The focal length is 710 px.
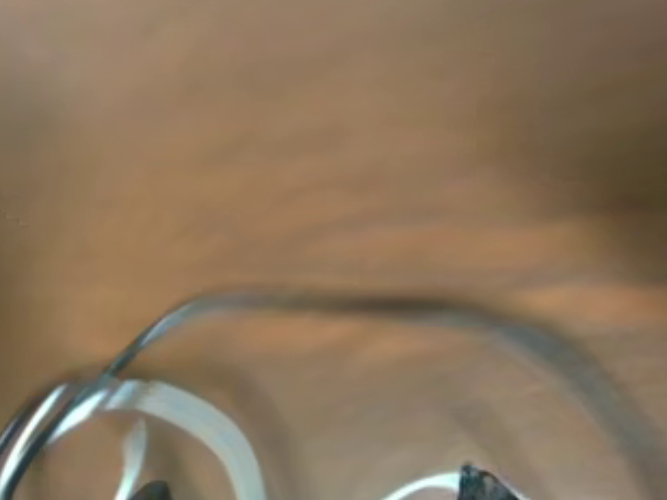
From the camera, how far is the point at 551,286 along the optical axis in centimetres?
26.4

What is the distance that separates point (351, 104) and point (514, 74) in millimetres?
68

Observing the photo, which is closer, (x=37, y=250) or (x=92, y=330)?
(x=92, y=330)

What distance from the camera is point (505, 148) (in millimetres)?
284

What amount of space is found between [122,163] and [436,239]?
0.164 meters

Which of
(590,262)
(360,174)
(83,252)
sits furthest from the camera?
(83,252)

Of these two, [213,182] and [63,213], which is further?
[63,213]

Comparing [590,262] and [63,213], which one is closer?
[590,262]

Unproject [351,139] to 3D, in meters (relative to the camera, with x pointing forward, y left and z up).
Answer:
(0.308, -0.007, 0.047)

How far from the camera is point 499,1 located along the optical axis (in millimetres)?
301

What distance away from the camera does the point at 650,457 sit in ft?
0.780

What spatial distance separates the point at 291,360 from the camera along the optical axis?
0.292m

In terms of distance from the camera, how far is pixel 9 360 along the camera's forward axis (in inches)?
13.55

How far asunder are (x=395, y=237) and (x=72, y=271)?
0.540 ft

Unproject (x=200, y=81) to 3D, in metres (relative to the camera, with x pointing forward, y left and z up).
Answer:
(0.344, 0.065, 0.081)

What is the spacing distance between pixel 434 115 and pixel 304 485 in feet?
0.526

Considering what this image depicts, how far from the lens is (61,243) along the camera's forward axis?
13.78 inches

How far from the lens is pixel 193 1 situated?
0.357 metres

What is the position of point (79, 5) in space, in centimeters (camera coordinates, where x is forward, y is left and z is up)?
(38.5, 13.9, 13.3)

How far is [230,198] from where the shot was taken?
0.322 m

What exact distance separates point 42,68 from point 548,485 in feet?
1.079

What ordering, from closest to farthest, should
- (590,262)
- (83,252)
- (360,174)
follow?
(590,262) < (360,174) < (83,252)

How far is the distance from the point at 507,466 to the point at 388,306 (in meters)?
0.076
